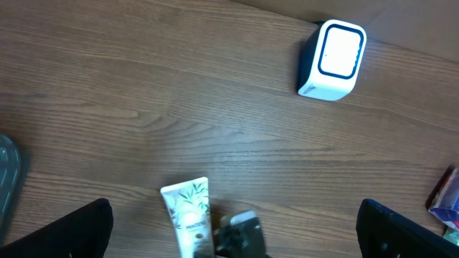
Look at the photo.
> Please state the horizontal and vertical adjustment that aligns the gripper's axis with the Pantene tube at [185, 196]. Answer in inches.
Left: 2.7 inches / down: 6.7 inches
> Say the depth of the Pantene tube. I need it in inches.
13.7 inches
